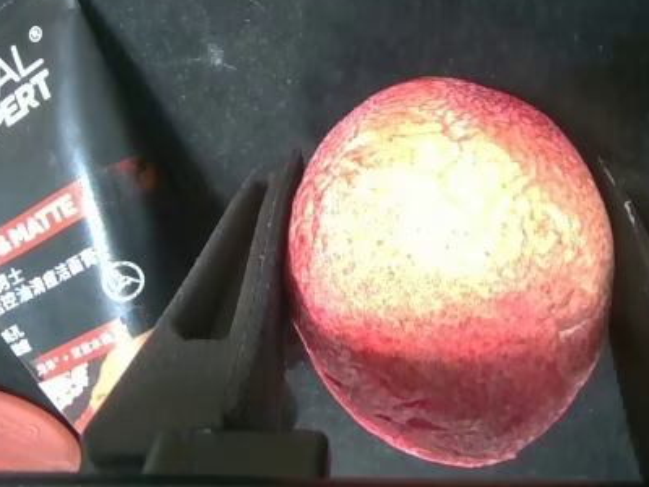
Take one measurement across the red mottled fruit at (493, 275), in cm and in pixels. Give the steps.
Real size ≈ 6.2 cm
Opposite edges: (289, 253), (610, 289)
Apparent size = sqrt((610 - 289)^2 + (289 - 253)^2) = 323 px
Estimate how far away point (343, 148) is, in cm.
10.3
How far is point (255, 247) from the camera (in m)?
0.101
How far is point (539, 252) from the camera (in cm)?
9.2
